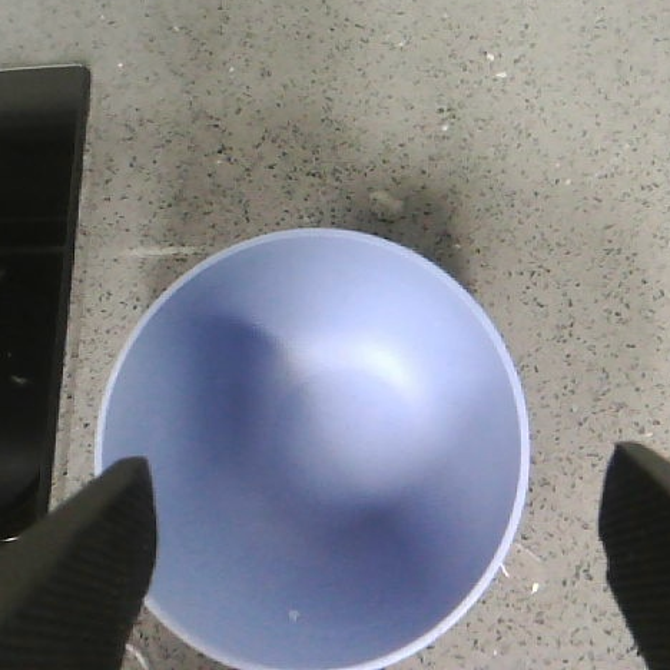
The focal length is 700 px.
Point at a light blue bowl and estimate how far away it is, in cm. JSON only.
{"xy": [308, 441], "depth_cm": 30.2}
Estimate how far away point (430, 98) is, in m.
0.336
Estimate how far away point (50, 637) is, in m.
0.082
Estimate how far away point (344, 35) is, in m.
0.350
